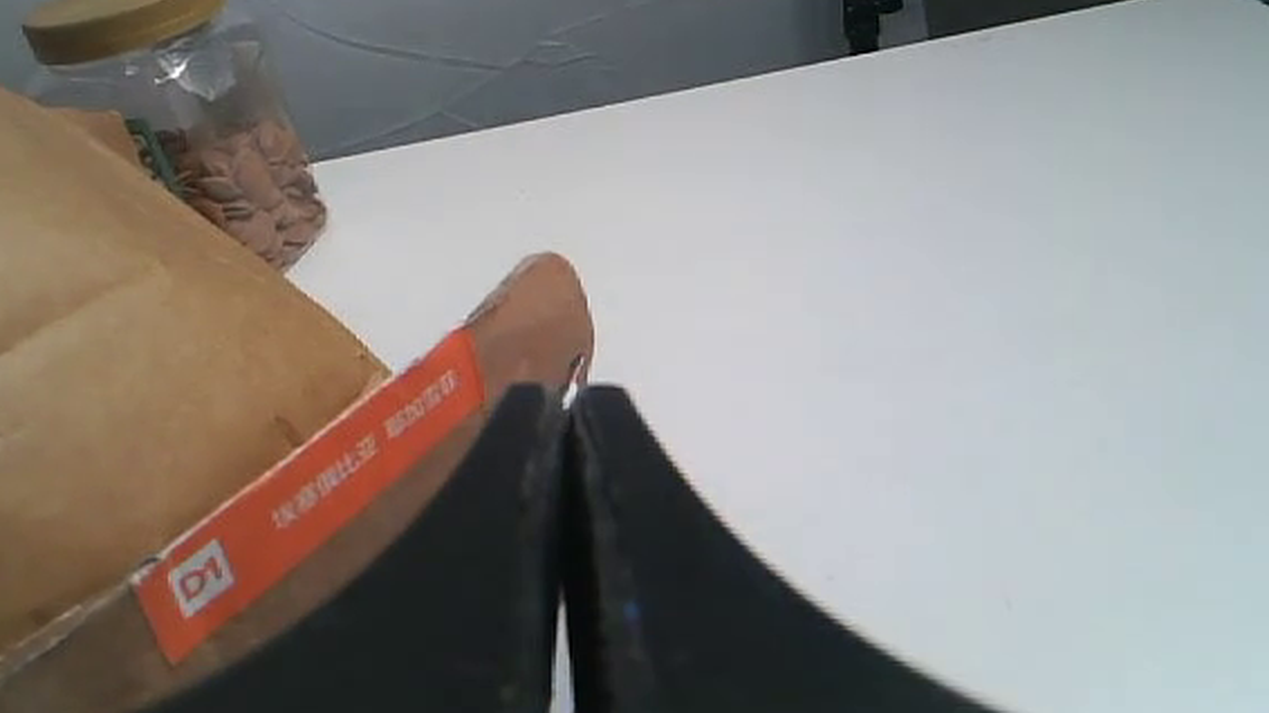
Q1. Estimate how far from the lens the brown paper bag seen at (16, 303) is. [centimeters] Roughly is fine. Return JSON.
A1. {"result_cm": 29}

Q2. How long is the orange-red label seen at (317, 494) from one end to the other? [centimeters] Roughly is fine. Return JSON.
A2. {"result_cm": 7}

Q3. How far off is the orange-red label seen at (317, 494) from whoever took this picture? [centimeters] Roughly is fine. Return JSON.
A3. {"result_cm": 18}

